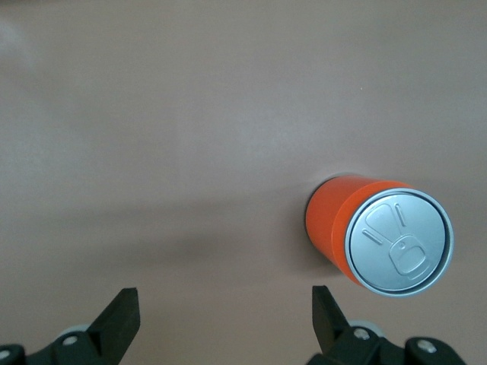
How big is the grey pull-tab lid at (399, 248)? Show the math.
Real size ≈ 16.2 cm
Edge pixels: (399, 188), (399, 296)
Apparent size = 296 − 188 = 108 px
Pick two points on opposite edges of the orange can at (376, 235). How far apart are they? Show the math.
Real size ≈ 16.2 cm
Edge pixels: (354, 281), (403, 183)
Apparent size = √((403 − 354)² + (281 − 183)²) = 110 px
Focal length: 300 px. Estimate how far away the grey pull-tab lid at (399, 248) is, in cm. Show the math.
Distance from the camera = focal length × real size ÷ apparent size = 300 × 16.2 ÷ 108 = 45.0 cm
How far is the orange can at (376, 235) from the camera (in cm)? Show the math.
Distance from the camera = focal length × real size ÷ apparent size = 300 × 16.2 ÷ 110 = 44.2 cm
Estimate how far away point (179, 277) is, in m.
0.629
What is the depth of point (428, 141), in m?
0.620
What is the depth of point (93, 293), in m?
0.624
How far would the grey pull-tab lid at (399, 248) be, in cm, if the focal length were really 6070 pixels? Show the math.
Distance from the camera = focal length × real size ÷ apparent size = 6070 × 16.2 ÷ 108 = 910.5 cm
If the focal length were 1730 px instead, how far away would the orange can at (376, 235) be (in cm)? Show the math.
Distance from the camera = focal length × real size ÷ apparent size = 1730 × 16.2 ÷ 110 = 254.8 cm
